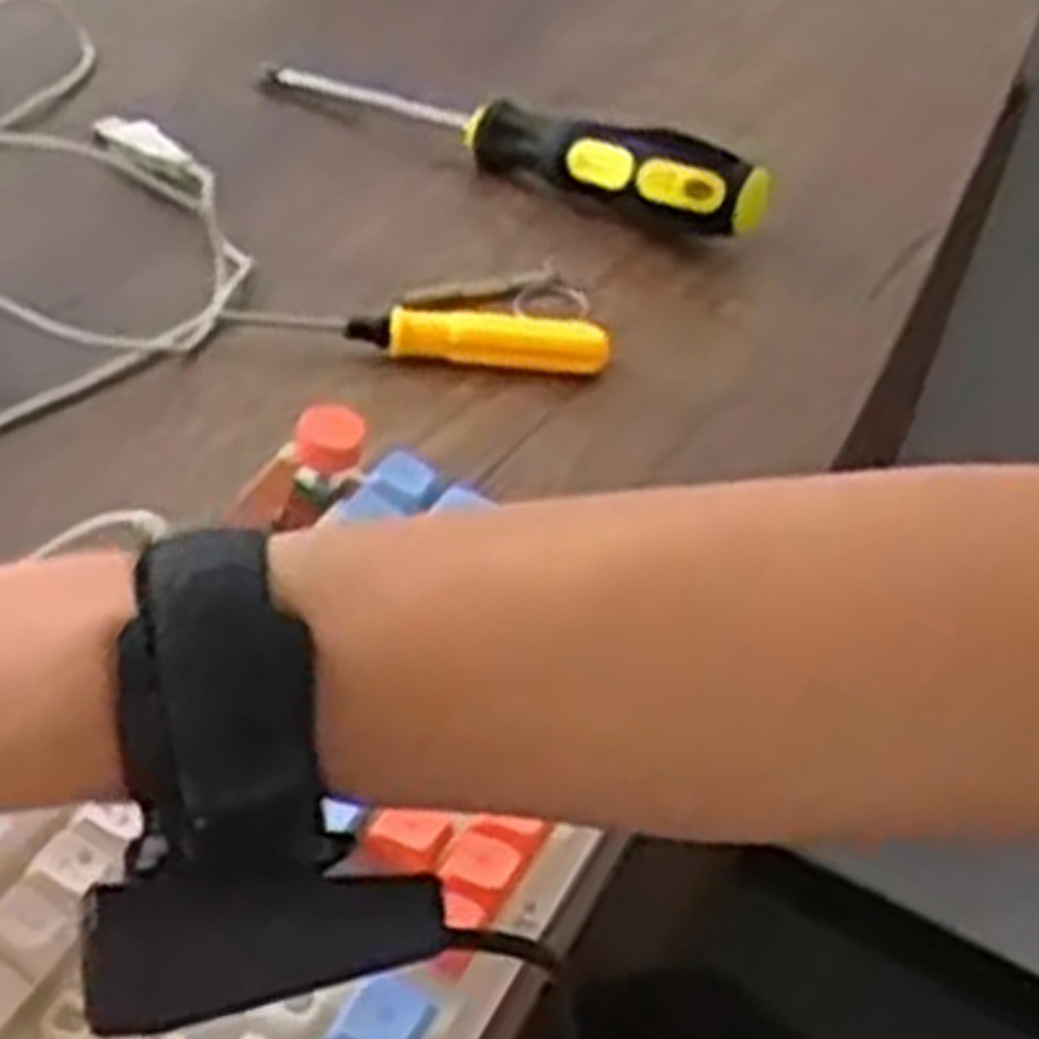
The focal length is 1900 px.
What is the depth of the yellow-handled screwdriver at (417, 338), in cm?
62.0
